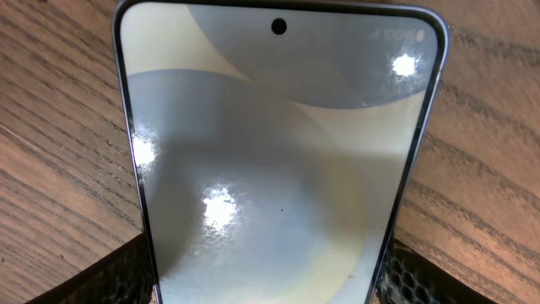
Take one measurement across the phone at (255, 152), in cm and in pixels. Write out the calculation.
Real size ≈ 7.3 cm
Edges: (132, 152), (416, 152)
Size in the image = 416 - 132 = 284 px
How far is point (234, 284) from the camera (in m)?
0.09
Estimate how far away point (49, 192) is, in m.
0.09
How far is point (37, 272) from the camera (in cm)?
10.3
